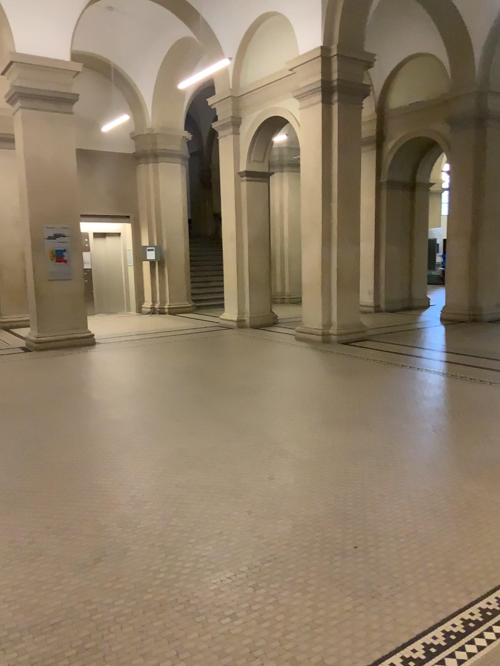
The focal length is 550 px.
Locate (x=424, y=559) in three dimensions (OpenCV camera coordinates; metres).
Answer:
(0.87, 1.16, 2.75)

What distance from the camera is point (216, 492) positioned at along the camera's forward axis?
3584 mm

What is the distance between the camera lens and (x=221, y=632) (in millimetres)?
2260

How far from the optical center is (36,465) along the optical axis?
160 inches

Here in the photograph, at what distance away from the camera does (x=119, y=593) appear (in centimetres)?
253

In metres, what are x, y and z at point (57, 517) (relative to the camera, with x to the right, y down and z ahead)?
(-1.13, 1.13, 3.26)

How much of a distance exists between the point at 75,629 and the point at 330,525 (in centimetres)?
144

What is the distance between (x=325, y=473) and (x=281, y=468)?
322mm

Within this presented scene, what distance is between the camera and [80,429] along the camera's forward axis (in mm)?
4848

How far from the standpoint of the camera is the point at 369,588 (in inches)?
99.6

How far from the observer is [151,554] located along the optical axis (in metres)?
2.85

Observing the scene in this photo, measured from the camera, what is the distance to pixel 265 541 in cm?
296

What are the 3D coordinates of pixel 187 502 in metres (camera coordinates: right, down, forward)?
(-0.38, 1.10, 3.44)

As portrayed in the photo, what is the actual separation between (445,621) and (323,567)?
2.03 feet

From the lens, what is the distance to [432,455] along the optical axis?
4105 millimetres
